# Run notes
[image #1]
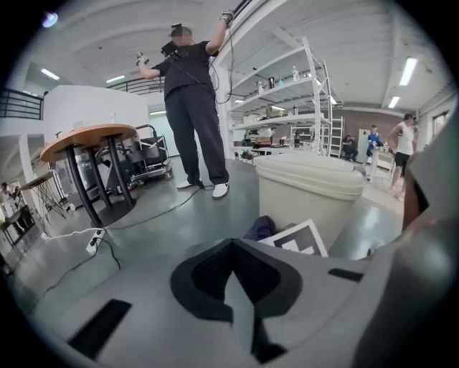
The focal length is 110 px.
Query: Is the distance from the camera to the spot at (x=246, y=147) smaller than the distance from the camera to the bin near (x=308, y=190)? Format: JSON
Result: {"answer": false}
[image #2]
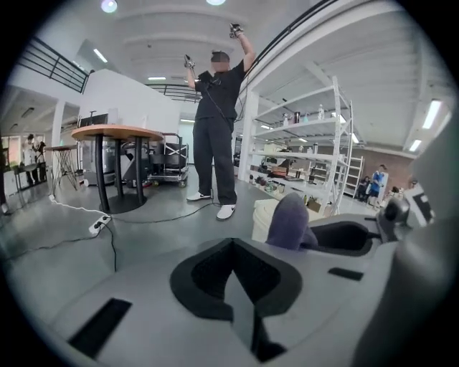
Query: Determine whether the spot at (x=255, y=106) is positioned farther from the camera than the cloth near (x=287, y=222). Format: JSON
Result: {"answer": true}
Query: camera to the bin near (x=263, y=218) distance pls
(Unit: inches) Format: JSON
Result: {"answer_in": 11.6}
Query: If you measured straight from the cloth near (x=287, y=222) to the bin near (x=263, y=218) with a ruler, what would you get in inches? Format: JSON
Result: {"answer_in": 8.5}
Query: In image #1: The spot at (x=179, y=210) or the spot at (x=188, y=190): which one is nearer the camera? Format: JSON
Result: {"answer": "spot at (x=179, y=210)"}
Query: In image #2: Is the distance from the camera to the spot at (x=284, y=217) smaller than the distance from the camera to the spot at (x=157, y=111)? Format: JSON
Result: {"answer": true}
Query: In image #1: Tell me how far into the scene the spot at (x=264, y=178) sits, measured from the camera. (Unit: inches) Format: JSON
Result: {"answer_in": 11.4}
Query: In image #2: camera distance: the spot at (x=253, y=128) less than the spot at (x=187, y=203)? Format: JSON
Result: {"answer": false}
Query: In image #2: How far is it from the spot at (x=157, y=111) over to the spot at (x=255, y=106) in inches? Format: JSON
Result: {"answer_in": 104.4}
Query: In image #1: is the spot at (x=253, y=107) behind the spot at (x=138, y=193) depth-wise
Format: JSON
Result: {"answer": true}
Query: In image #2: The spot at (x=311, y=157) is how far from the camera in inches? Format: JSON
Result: {"answer_in": 43.1}
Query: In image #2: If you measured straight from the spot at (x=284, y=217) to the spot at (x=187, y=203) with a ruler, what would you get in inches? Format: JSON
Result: {"answer_in": 48.2}
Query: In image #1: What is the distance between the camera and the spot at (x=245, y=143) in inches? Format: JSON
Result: {"answer_in": 82.3}
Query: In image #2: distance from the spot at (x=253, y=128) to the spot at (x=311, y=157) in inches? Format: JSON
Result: {"answer_in": 69.7}
